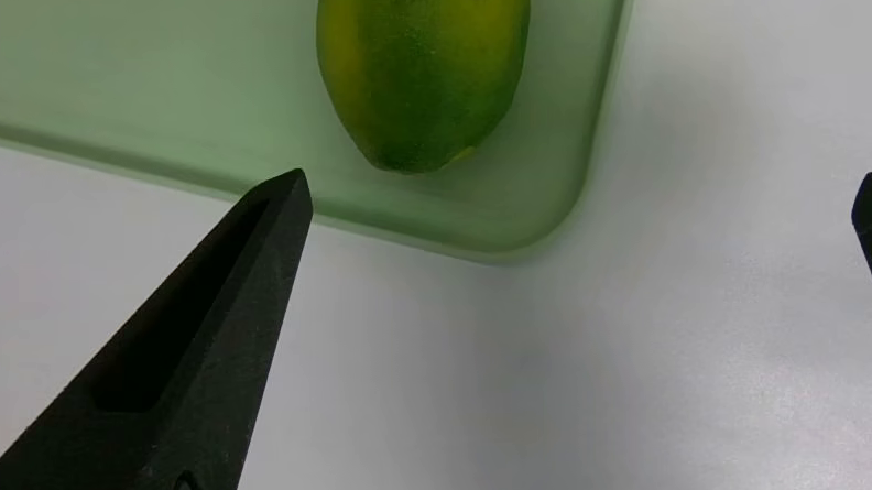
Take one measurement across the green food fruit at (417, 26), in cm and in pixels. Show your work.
Physical span ≈ 5.9 cm
Edge pixels: (317, 26), (527, 26)
Span in the image = 527 - 317 = 210 px
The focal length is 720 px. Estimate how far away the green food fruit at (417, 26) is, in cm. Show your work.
Distance = focal length × physical span / span in the image = 720 × 5.9 / 210 = 20.2 cm
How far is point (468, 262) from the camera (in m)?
0.254
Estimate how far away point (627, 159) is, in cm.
24.3
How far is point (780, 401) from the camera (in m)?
0.238
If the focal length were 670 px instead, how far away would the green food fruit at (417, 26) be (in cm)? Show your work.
Distance = focal length × physical span / span in the image = 670 × 5.9 / 210 = 18.8 cm
